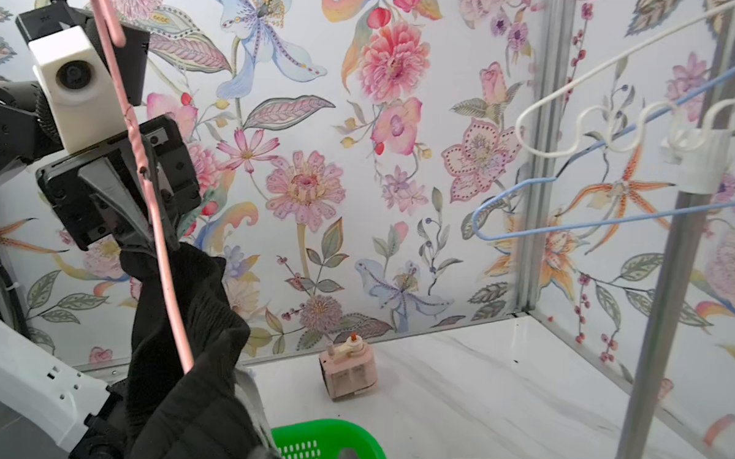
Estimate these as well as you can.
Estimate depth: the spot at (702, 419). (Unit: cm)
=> 65.1 centimetres
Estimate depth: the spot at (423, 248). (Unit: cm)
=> 87.4 centimetres
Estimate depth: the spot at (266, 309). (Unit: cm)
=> 81.4 centimetres
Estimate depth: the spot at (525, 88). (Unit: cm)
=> 82.1 centimetres
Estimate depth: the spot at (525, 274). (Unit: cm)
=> 93.6 centimetres
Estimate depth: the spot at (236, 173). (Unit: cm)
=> 71.4 centimetres
